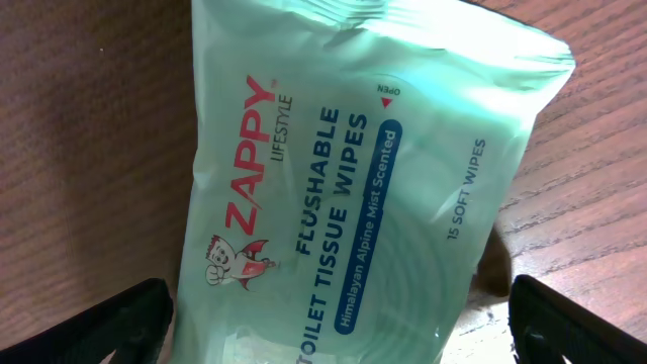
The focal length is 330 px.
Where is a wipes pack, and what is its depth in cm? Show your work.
Position in the image: (353, 192)
Opposite edges: (194, 174), (504, 193)
Span in the image = √((504 − 194)² + (193 − 174)²) = 311 px
True span ≈ 7.0 cm
Depth = focal length × true span ÷ span in the image = 330 × 7.0 ÷ 311 = 7.4 cm
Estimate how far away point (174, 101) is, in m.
0.09
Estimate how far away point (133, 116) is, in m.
0.09
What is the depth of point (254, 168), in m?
0.07
